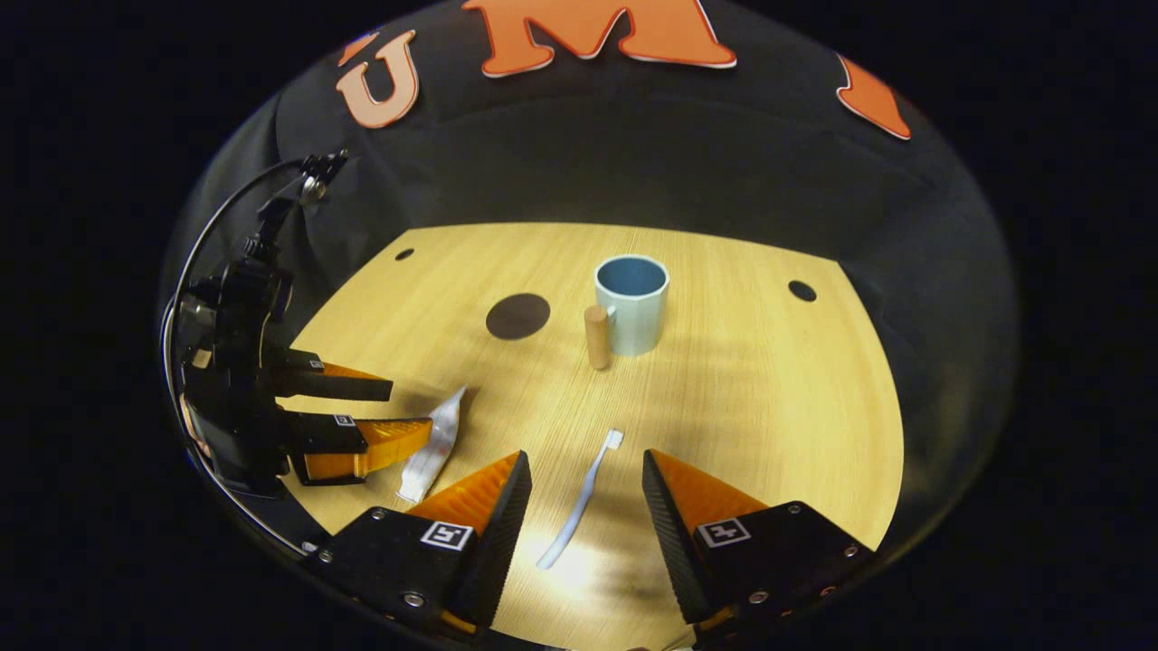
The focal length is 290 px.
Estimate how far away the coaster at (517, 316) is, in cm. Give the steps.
True span ≈ 9.1 cm
Opposite edges: (486, 327), (549, 305)
Apparent span = √((549 - 486)² + (327 - 305)²) = 67 px
Distance = focal length · true span / apparent span = 290 · 9.1 / 67 = 39.4 cm
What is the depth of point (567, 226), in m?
0.553
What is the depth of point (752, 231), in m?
0.446
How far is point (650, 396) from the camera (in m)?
0.282
